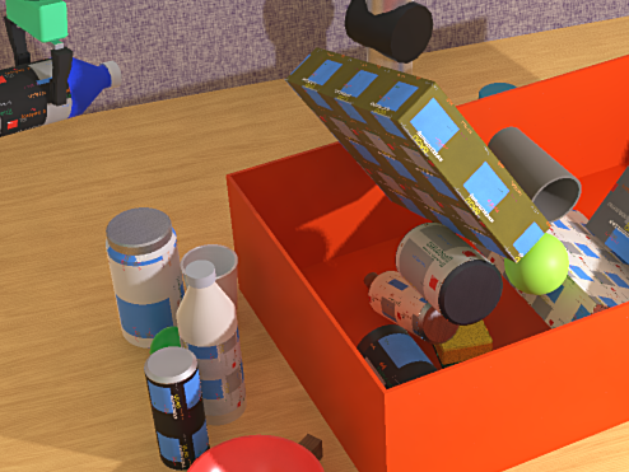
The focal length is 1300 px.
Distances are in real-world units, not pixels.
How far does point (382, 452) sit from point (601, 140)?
64.7cm

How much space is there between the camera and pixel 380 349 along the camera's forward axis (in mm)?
1388

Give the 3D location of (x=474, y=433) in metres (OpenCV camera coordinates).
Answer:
(0.157, 0.194, 1.282)

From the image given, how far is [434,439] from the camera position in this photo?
126.1 cm

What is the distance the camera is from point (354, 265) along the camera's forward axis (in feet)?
5.287

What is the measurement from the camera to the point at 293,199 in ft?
5.068

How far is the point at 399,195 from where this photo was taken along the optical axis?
148.6 centimetres

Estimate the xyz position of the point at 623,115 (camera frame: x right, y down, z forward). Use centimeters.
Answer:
(40.3, -15.8, 170.2)

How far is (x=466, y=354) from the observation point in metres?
1.448

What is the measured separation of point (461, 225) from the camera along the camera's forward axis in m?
1.358

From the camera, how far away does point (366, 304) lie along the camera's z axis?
1.551 meters

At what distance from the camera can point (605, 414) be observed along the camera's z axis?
1.358 m

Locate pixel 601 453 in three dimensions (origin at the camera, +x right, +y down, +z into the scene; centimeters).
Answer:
(29.6, 22.5, 134.9)
